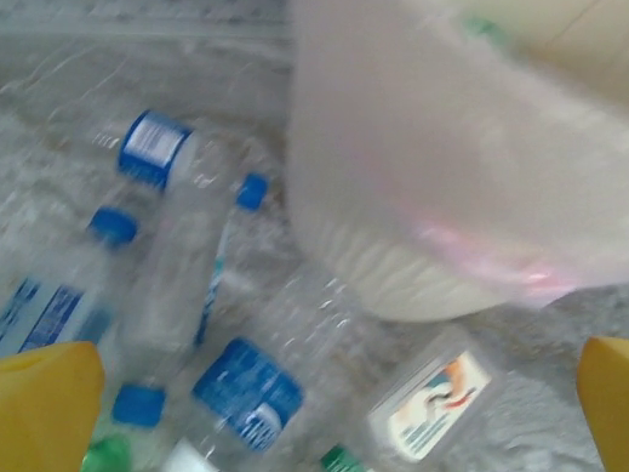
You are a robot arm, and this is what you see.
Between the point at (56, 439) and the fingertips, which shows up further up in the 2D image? The fingertips are further up in the 2D image.
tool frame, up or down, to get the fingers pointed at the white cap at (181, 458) The gripper should go down.
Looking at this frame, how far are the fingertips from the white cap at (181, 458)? 246 millimetres, roughly.
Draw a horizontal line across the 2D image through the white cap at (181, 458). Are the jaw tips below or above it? In the 2D image, the jaw tips are above the white cap at (181, 458).
